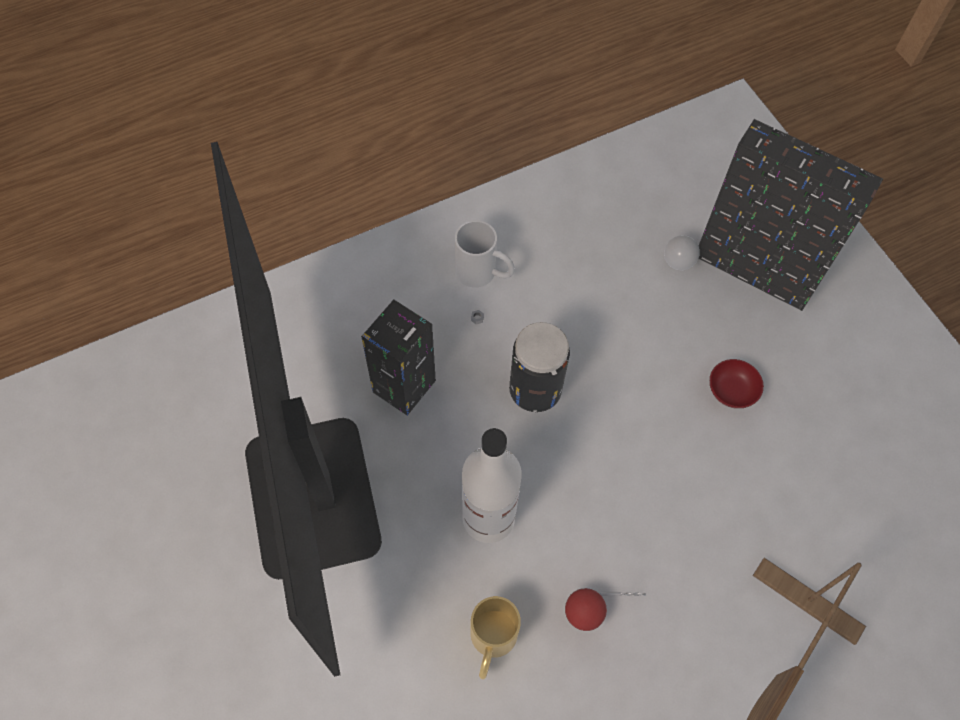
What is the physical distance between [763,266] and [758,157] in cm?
23.3

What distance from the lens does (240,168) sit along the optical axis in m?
2.418

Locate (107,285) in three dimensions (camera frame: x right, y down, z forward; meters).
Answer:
(-0.867, -0.173, 2.263)

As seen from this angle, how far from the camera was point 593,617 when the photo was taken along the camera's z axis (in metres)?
1.294

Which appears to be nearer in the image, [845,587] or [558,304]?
[845,587]

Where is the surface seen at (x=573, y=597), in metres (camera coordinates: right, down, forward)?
(0.126, 0.320, 1.310)

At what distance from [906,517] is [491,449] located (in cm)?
68.2

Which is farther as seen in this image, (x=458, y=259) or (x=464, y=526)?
(x=458, y=259)

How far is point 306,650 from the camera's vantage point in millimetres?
1320

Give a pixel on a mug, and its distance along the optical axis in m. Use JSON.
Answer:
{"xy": [494, 629], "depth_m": 1.332}

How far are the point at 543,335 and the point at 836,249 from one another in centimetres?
44.7

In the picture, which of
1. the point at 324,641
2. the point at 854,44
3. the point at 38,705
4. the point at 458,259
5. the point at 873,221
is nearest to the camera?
the point at 324,641

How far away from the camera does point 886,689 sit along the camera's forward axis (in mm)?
1307

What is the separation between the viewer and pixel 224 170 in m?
1.125

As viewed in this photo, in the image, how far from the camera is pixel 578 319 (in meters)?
1.554

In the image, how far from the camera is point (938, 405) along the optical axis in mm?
1496

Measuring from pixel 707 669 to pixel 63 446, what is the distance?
980mm

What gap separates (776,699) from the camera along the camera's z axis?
1107mm

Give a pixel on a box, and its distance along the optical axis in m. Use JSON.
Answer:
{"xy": [784, 213], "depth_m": 1.409}
